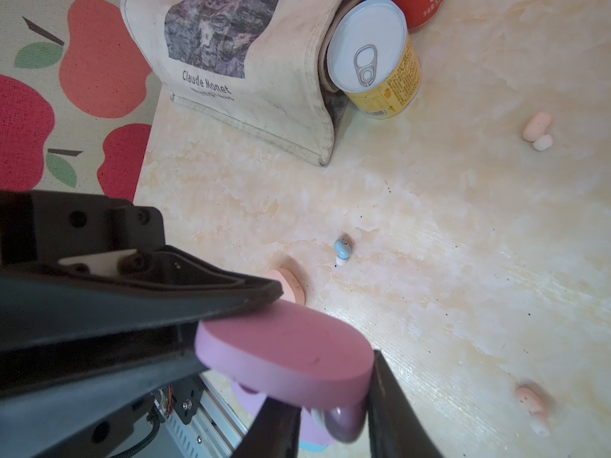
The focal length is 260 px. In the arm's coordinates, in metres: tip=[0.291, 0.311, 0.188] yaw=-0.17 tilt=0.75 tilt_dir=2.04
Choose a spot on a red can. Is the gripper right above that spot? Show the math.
Red can: pixel (419, 16)
Going straight down, the gripper lands at: (421, 296)
Gap right in the image ≈ 0.011 m
Gap up in the image ≈ 0.249 m
Image right, in the arm's axes = (cos(yaw), sin(yaw)) = (cos(-0.17), sin(-0.17)) = (0.986, -0.169)
Image up, in the arm's axes = (-sin(yaw), cos(yaw)) = (0.169, 0.986)
Move = gap right * image right + gap up * image up = 0.011 * (0.986, -0.169) + 0.249 * (0.169, 0.986) = (0.053, 0.244) m
New position = tip + move = (0.291, 0.311) + (0.053, 0.244) = (0.344, 0.555) m
Length of the move = sqrt(0.053^2 + 0.244^2) = 0.250 m
Lined up (within 0.02 m)? 0.250 >= 0.02, so no
